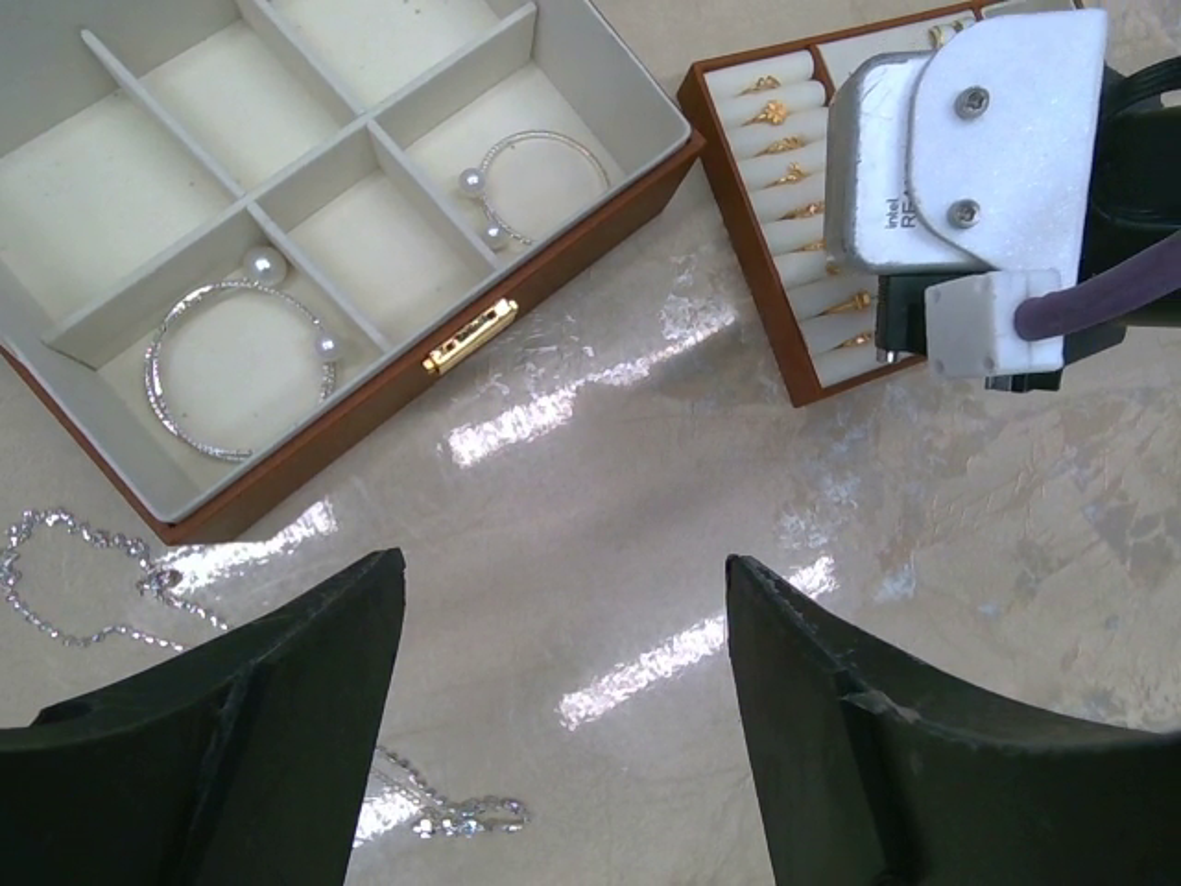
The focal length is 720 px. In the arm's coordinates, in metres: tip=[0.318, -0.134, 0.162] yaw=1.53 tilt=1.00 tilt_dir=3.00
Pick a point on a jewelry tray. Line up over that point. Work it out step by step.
Jewelry tray: pixel (181, 133)
Where the gripper would land: (519, 561)
Gap right in the picture ≈ -0.123 m
Gap up in the picture ≈ 0.147 m
Picture right, in the arm's axes = (cos(yaw), sin(yaw)) = (cos(1.53), sin(1.53)) = (0.041, 0.999)
Picture up, in the arm's axes = (-sin(yaw), cos(yaw)) = (-0.999, 0.041)
Move = gap right × picture right + gap up × picture up = -0.123 × (0.041, 0.999) + 0.147 × (-0.999, 0.041) = (-0.152, -0.117) m
Target = tip + move = (0.318, -0.134) + (-0.152, -0.117) = (0.166, -0.251) m
Distance to move = √((-0.152)² + (-0.117)²) = 0.192 m
Lined up before the move (within 0.02 m)? 0.192 ≥ 0.02, so no
